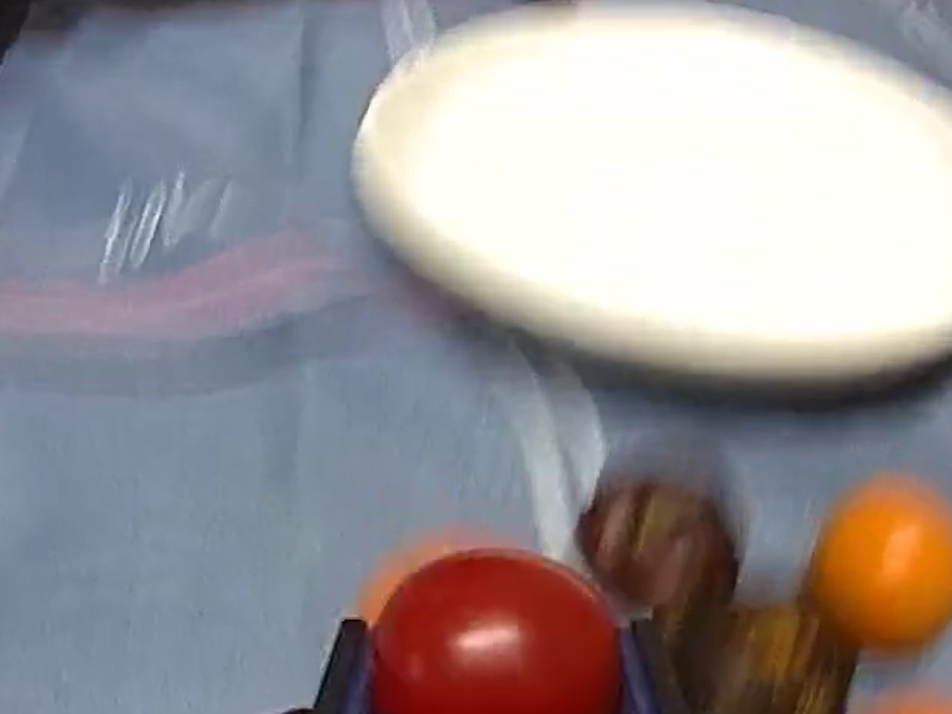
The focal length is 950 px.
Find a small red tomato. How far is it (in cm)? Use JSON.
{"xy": [496, 666], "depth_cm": 10.6}
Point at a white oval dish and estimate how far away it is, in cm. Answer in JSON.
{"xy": [668, 186], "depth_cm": 36.5}
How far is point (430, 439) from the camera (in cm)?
26.4
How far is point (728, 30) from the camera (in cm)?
42.9
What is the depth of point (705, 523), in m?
0.226
